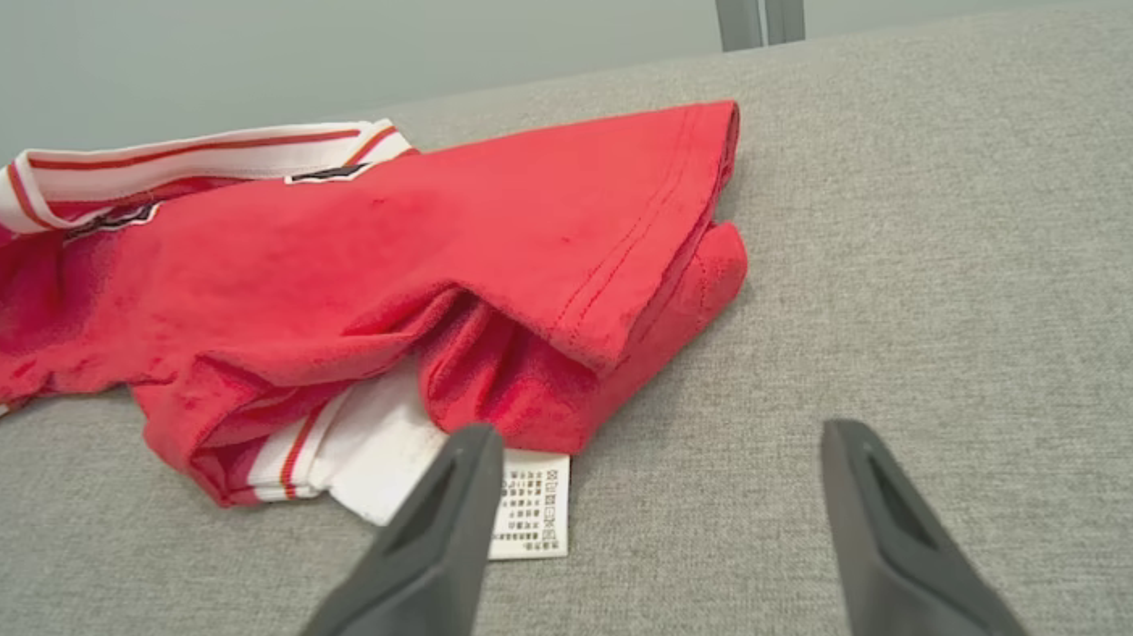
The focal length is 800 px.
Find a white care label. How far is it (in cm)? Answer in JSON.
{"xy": [535, 470], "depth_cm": 21.1}
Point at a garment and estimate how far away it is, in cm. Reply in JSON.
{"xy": [233, 268], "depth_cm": 27.5}
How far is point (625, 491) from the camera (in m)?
0.212
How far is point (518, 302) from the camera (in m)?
0.194
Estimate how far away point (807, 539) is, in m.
0.192
